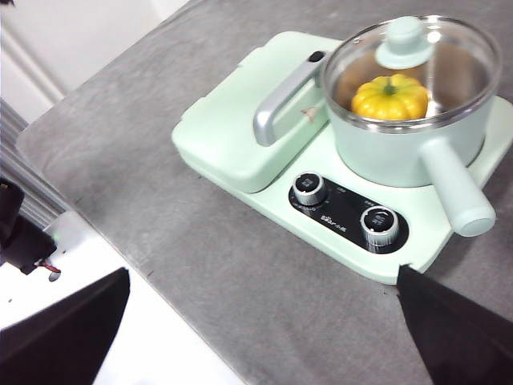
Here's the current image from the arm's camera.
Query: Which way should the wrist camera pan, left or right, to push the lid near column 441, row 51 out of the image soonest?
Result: Left.
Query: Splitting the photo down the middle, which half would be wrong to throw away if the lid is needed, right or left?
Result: Right.
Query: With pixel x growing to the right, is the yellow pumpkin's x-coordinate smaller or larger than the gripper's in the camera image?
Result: Larger.
